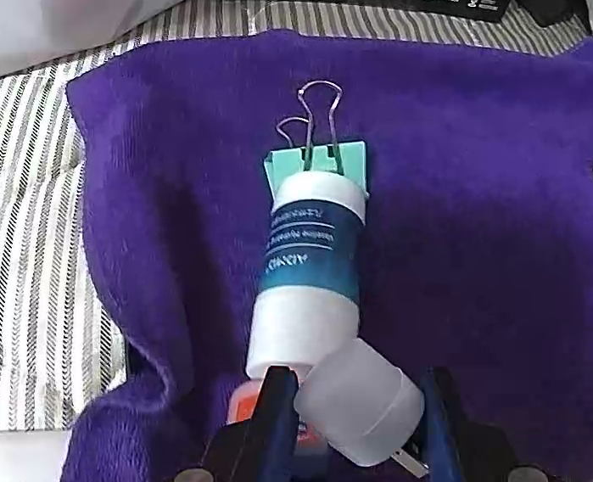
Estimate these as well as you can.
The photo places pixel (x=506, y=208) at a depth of 241 mm.
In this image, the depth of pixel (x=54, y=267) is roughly 203 mm.
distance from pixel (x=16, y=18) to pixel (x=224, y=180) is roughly 135 mm
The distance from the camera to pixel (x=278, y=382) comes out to 111 mm.
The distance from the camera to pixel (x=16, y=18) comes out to 211 mm.
